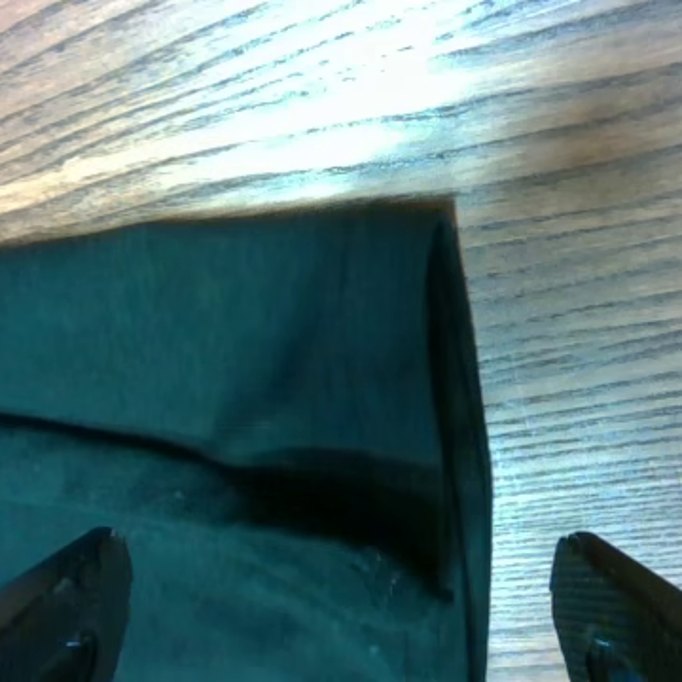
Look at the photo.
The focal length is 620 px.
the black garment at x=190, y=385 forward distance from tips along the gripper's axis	0.074 meters
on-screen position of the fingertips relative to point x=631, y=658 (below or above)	above
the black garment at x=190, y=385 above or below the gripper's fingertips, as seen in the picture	above
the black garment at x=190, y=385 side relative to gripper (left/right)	left
